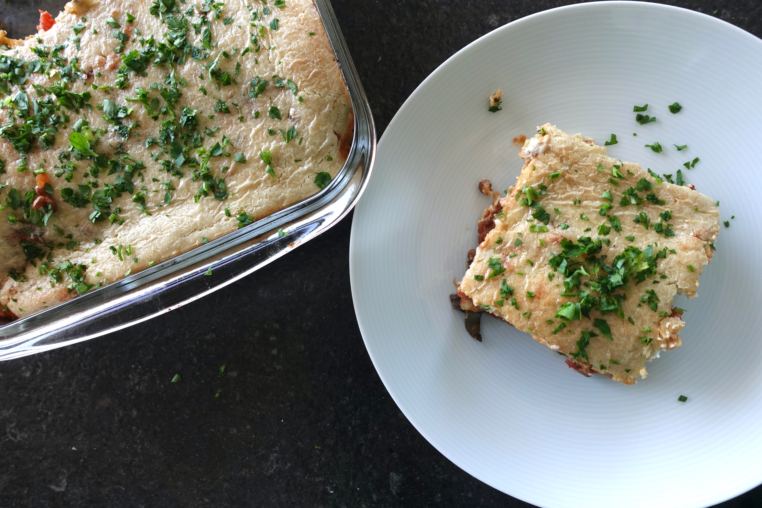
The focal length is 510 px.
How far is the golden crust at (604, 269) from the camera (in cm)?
27.7
